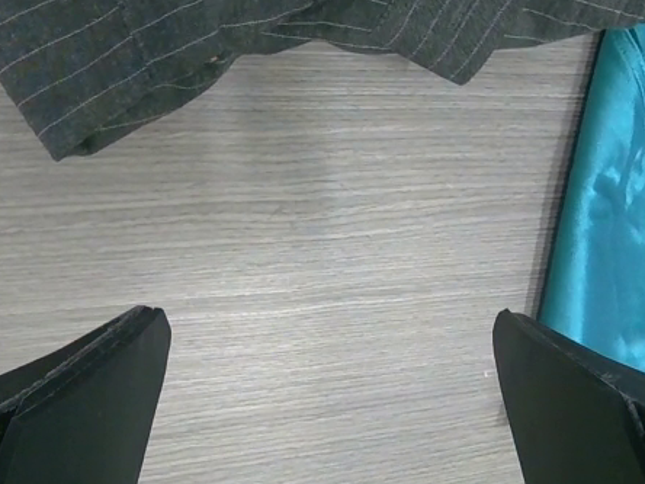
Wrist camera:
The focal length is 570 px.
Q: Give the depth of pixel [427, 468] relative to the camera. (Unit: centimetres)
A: About 33.0cm.
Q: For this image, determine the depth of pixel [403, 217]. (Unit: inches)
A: 11.4in from the camera.
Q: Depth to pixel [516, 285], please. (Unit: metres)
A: The camera is 0.315m from pixel [516, 285].
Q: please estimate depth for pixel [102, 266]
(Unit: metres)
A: 0.258m from the camera.
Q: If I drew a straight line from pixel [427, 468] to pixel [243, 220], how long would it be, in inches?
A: Straight line: 7.3in.
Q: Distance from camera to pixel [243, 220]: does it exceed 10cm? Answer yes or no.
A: Yes
